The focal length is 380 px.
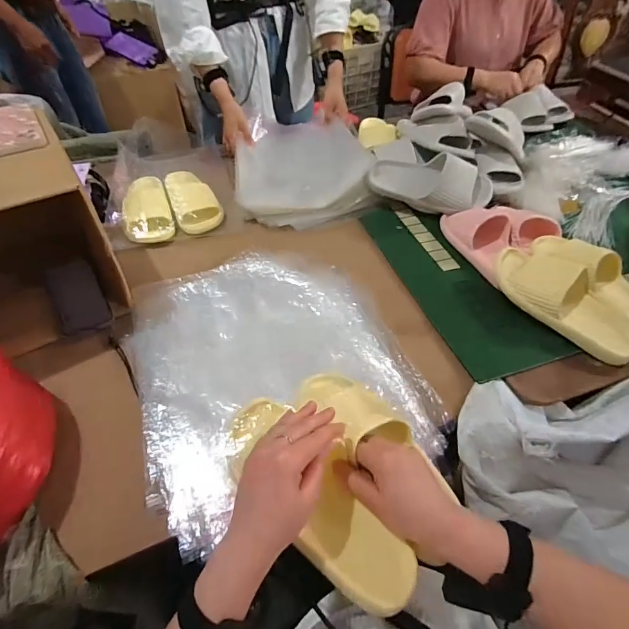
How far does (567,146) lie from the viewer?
1.072 metres

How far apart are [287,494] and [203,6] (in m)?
1.086

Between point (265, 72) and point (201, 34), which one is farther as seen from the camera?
point (265, 72)

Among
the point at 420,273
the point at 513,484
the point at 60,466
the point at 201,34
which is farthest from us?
the point at 201,34

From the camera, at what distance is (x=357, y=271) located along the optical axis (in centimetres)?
73.4

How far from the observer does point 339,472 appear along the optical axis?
42.9cm

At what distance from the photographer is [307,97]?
3.985 ft

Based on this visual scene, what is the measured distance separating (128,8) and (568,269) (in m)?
2.683

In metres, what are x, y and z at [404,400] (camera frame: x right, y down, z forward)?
(0.126, 0.121, 0.535)

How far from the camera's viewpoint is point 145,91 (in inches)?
80.22

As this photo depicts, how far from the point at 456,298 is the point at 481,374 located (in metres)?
0.161

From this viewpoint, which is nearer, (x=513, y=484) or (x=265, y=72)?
(x=513, y=484)

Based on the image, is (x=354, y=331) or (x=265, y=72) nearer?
(x=354, y=331)

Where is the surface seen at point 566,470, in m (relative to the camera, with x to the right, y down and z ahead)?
(0.415, 0.256, 0.627)

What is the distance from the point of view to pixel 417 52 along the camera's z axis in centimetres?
125.3

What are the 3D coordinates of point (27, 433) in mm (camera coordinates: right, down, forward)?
(-360, 149, 478)

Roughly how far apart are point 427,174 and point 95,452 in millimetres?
834

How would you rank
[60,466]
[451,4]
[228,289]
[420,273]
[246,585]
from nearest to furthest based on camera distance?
1. [246,585]
2. [60,466]
3. [228,289]
4. [420,273]
5. [451,4]

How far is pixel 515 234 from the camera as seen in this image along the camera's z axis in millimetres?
780

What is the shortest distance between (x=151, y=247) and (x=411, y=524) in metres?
0.686

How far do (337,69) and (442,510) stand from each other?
3.593 ft

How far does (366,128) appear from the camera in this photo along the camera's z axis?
115.4cm

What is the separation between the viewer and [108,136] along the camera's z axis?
109.9 cm
